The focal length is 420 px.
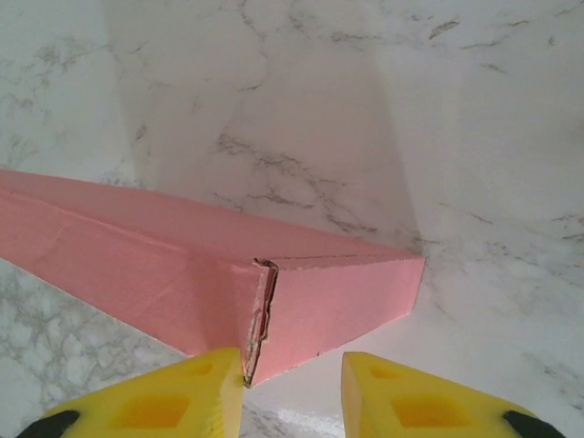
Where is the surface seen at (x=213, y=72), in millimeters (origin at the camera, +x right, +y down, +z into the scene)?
(-55, -101, 283)

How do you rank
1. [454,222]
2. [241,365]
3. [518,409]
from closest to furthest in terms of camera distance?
[518,409], [241,365], [454,222]

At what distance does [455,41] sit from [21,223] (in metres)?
0.205

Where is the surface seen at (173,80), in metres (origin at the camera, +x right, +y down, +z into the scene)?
(-0.088, -0.103, 0.304)

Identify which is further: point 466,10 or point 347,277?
point 466,10

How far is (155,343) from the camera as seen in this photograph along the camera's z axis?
289 mm

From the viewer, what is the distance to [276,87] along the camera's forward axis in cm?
25.4

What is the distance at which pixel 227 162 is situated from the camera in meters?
0.269

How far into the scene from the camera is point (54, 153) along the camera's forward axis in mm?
380

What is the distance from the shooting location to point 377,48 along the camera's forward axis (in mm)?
222

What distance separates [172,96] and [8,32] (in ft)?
0.979

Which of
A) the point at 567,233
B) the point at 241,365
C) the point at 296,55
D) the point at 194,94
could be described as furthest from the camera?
the point at 194,94

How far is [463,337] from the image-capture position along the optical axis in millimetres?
188

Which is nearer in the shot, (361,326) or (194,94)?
(361,326)

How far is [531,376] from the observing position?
173 millimetres

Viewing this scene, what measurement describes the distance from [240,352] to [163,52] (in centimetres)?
28.6

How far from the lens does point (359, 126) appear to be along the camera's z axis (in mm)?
223

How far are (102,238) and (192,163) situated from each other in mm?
175

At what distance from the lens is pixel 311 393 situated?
0.736 ft

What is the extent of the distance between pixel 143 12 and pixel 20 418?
1.213 ft

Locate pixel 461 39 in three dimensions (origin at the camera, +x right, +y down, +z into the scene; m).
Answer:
(0.082, -0.087, 0.199)

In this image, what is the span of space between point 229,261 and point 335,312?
0.138ft
